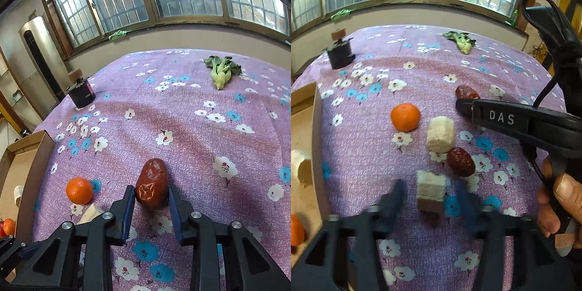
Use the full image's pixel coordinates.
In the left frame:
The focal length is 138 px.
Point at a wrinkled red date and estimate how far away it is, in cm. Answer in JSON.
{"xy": [152, 186], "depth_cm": 10.9}
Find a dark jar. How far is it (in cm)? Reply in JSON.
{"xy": [82, 92], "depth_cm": 26.5}
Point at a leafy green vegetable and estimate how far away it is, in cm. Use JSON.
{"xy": [222, 69], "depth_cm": 21.4}
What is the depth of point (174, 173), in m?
0.139
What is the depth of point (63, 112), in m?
0.300
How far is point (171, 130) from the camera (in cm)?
16.5
